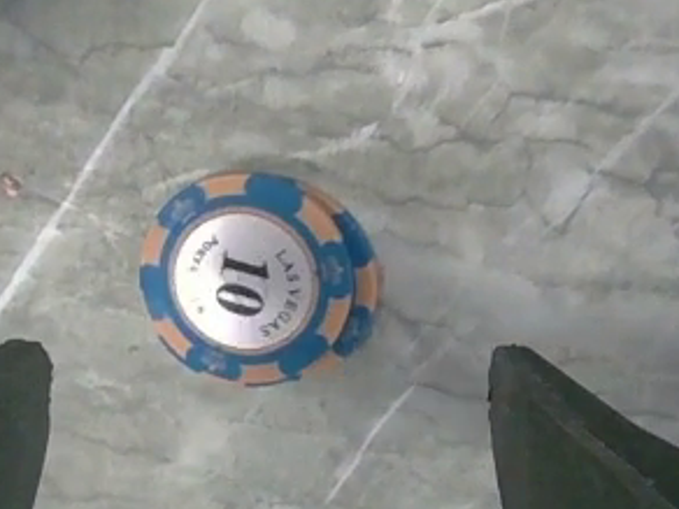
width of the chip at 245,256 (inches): 1.6
